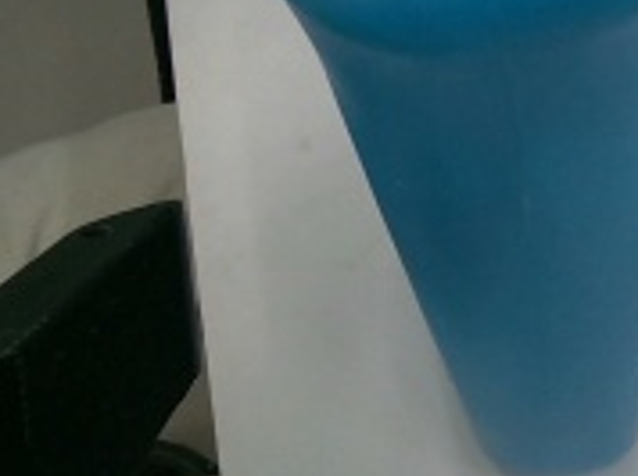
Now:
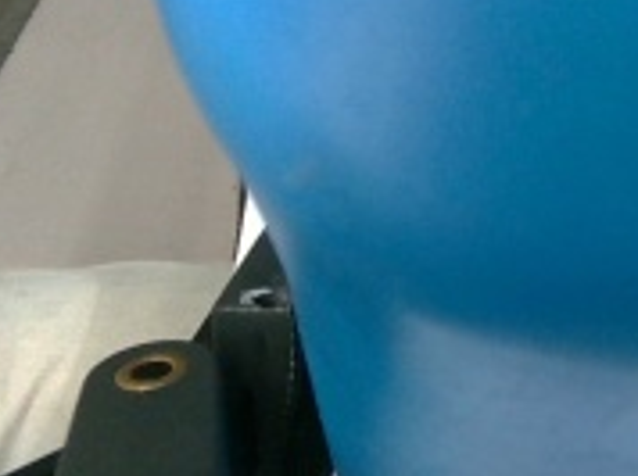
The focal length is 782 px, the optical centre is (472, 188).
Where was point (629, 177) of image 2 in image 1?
out of view
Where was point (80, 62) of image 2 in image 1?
[4, 50]
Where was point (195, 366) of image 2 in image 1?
on the gripper
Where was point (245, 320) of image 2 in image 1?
on the gripper
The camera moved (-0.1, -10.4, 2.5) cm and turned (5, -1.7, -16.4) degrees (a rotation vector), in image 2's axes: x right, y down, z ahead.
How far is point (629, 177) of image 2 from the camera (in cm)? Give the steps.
In image 1: out of view, so can't triangulate
Depth ≈ 4.2 cm
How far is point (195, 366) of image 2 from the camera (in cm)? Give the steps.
In image 1: it moves with the camera, so can't triangulate
Depth ≈ 7.6 cm
